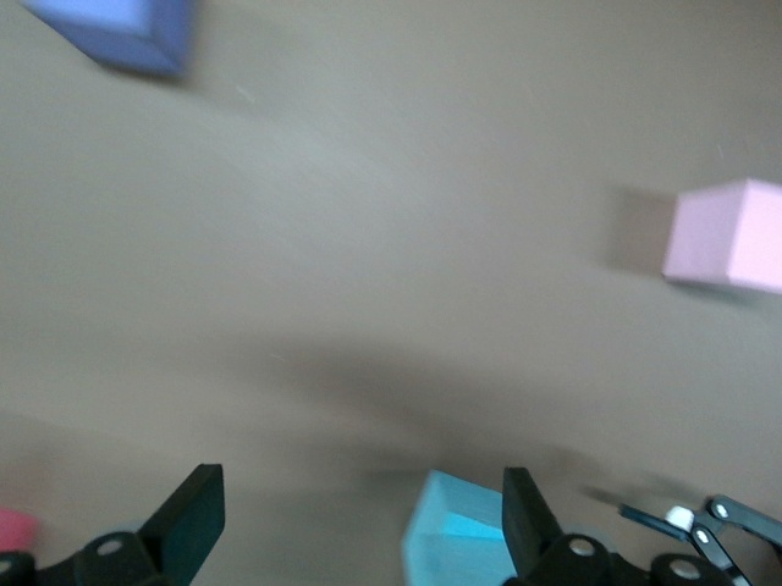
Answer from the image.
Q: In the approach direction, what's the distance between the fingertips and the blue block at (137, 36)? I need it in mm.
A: 109 millimetres forward.
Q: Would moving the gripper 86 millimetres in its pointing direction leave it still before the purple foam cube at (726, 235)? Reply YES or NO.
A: YES
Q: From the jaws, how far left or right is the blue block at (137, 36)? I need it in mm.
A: Around 130 millimetres to the left.
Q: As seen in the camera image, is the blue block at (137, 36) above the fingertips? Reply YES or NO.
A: YES.
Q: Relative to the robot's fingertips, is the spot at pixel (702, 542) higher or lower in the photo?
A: In the photo, the spot at pixel (702, 542) appears lower than the robot's fingertips.
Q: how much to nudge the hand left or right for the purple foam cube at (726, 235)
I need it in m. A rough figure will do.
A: It comes to 0.21 metres to the right.
